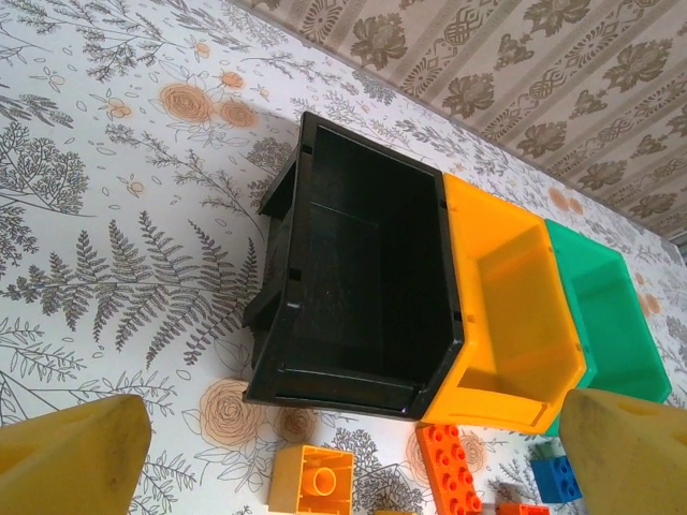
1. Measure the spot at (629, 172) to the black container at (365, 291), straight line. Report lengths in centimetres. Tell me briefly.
Approximately 55.4 cm.
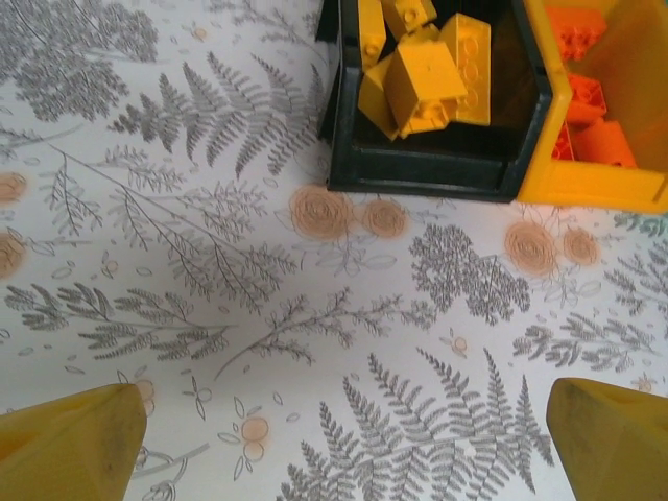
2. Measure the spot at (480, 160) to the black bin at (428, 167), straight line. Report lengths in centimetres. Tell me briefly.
Approximately 3.2 cm.
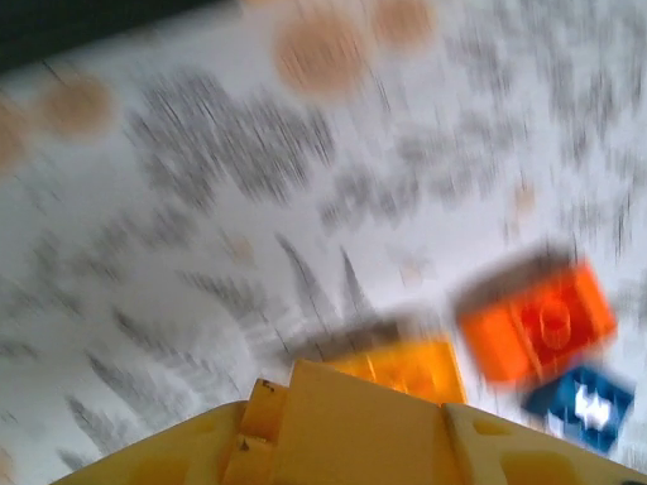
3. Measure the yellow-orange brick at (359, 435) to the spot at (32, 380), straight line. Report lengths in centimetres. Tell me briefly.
Approximately 16.9 cm.
